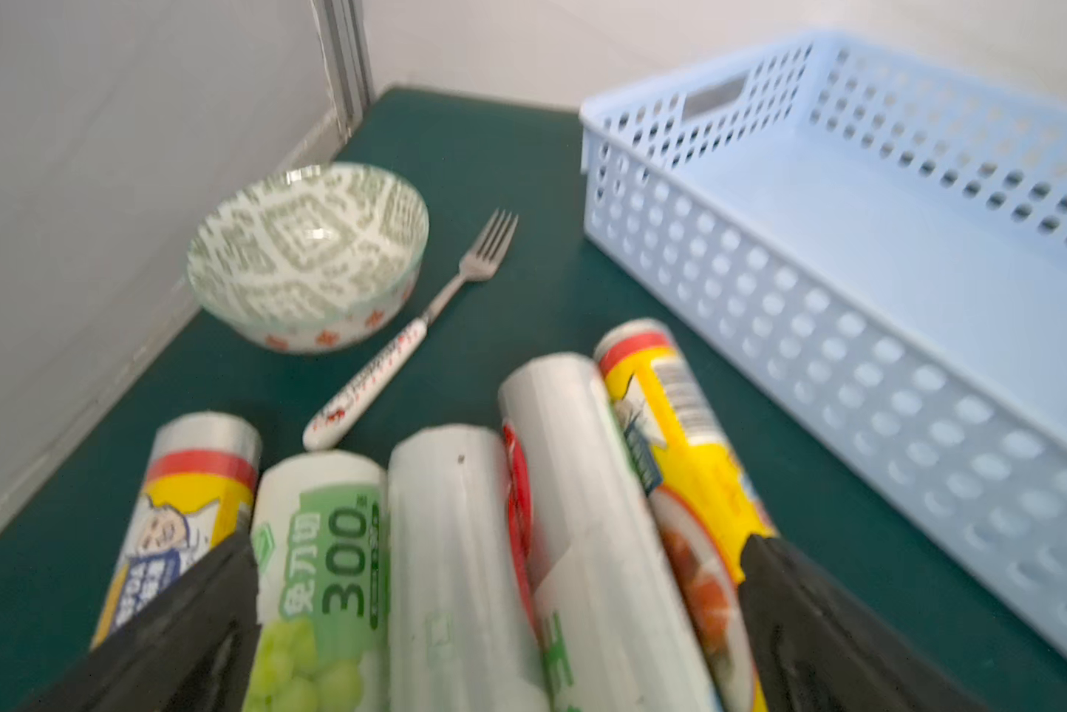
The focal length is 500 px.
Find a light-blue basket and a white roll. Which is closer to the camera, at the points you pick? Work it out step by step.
Light-blue basket: pixel (944, 256), depth ~ 32.2 cm
White roll: pixel (624, 665), depth ~ 13.8 cm
Compare the depths: 13.8 < 32.2
Answer: white roll
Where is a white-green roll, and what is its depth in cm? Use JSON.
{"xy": [318, 514], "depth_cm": 16.2}
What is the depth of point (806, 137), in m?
0.41
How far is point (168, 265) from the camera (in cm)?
33.8
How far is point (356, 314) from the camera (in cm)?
22.5
